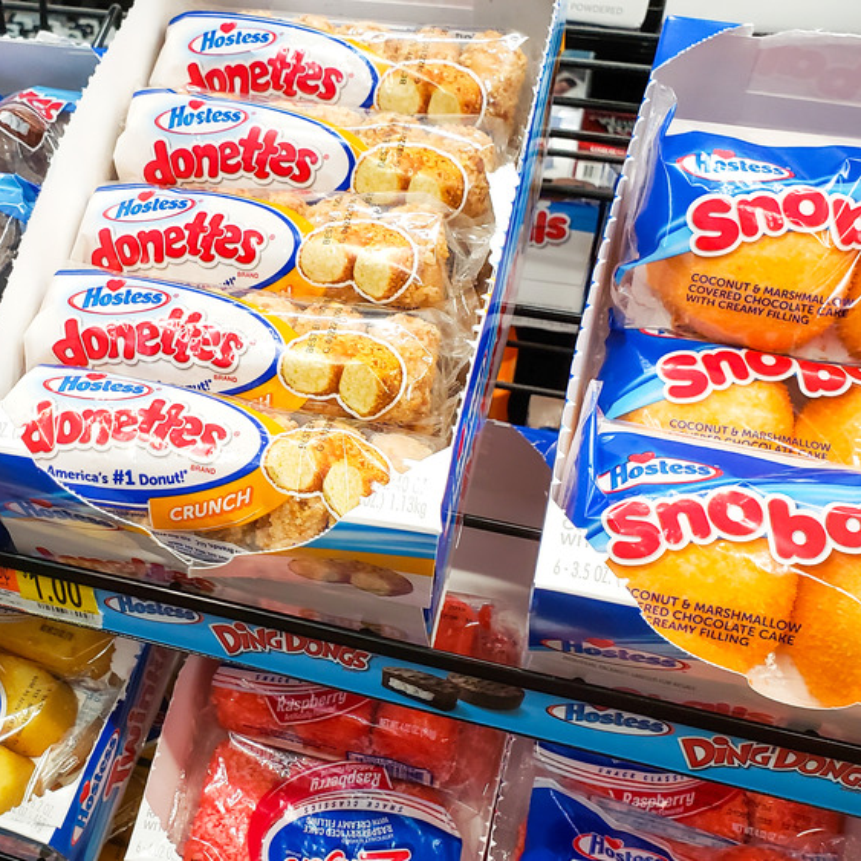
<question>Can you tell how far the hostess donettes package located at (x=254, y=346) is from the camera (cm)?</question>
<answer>About 54.0 centimeters</answer>
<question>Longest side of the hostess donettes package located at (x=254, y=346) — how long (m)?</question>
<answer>About 0.173 meters</answer>
